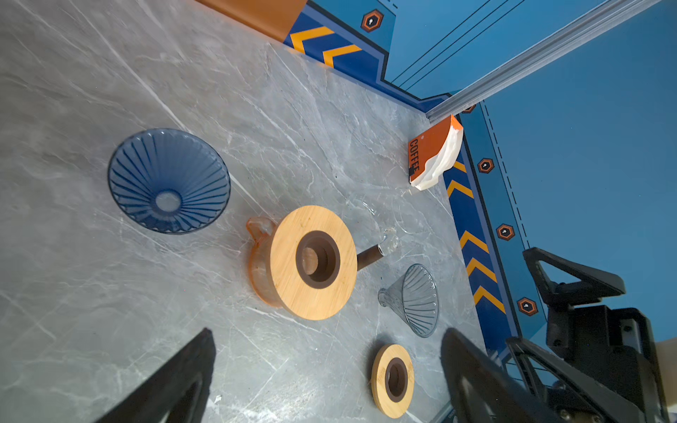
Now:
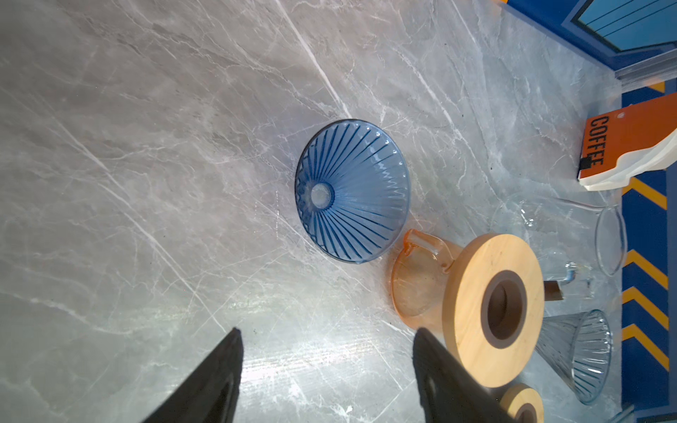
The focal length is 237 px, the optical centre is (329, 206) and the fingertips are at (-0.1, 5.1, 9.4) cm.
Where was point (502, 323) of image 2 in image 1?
[324, 273]
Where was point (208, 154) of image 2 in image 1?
[37, 171]
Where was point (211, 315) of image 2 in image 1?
[35, 323]
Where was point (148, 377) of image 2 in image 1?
out of view
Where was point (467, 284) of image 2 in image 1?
[280, 241]
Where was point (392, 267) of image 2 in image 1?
[249, 258]
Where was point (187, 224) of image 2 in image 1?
[6, 235]
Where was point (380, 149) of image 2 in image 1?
[197, 153]
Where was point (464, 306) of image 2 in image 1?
[279, 257]
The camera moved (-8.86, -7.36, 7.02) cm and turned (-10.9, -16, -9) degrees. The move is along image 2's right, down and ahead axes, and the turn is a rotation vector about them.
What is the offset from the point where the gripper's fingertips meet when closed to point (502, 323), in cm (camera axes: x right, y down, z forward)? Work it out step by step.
Match in image 1: (324, 273)
Lens distortion: small
Corrected for the turn = (324, 273) rotated by (10.9, 16, 9) degrees = (383, 231)
Parallax in x = 383 − 502 = -119 px
Pixels from centre = 383 − 329 = 54 px
Depth = (focal length × move right − pixels from centre × move ahead) / parallax = (237 × (-8.86) − 54 × 7.02) / (-119) = (-2099.82 − 379.08) / (-119) = -2478.9 / (-119) = 20.8 cm
Right of the camera ≈ 15.2 cm
Down from the camera ≈ 9.6 cm
From the fingertips = (right, down, depth) − fingertips = (15.2, 9.6, 20.8) − (-0.1, 5.1, 9.4) = (15.3, 4.5, 11.4) cm
Between the fingers? no
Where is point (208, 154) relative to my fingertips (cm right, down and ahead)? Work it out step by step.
Match in image 1: (37, 171)
Lens distortion: small
Corrected for the turn = (37, 171) rotated by (10.9, 16, 9) degrees = (163, 104)
Parallax in y = 104 − 154 = -50 px
Pixels from centre = 104 − 206 = -102 px
Depth = (focal length × move down − pixels from centre × move ahead) / parallax = (237 × (-7.36) − (-102) × 7.02) / (-50) = (-1744.32 − (-716.04)) / (-50) = -1028.28 / (-50) = 20.6 cm
Right of the camera ≈ -10.5 cm
Down from the camera ≈ -4.2 cm
From the fingertips = (right, down, depth) − fingertips = (-10.5, -4.2, 20.6) − (-0.1, 5.1, 9.4) = (-10.4, -9.3, 11.2) cm
Between the fingers? no
